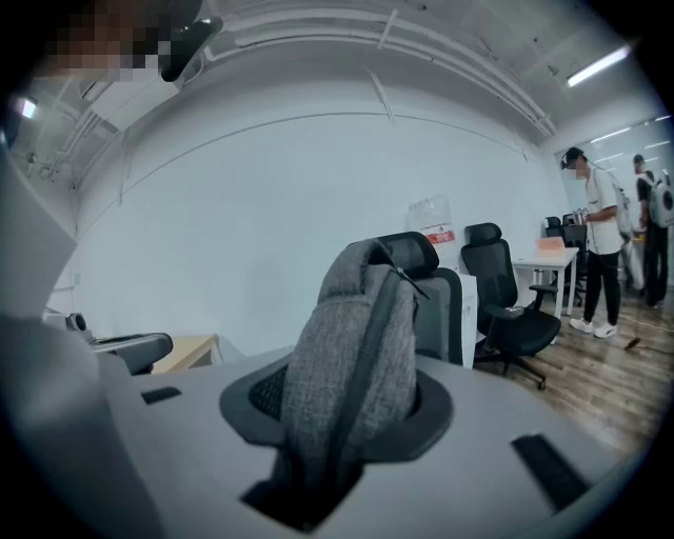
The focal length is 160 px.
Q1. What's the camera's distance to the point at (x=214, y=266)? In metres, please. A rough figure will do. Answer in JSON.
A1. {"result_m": 0.84}

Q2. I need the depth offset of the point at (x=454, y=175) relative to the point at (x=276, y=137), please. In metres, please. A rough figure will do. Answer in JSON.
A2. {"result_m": 0.13}

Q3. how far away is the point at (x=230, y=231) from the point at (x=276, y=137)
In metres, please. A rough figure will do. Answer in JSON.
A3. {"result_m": 0.68}

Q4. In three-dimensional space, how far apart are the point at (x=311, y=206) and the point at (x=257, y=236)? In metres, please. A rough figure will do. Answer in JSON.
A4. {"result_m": 0.36}

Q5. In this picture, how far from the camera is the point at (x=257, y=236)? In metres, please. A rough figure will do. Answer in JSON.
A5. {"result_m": 0.86}

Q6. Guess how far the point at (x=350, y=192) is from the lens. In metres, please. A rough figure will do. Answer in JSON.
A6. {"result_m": 0.90}

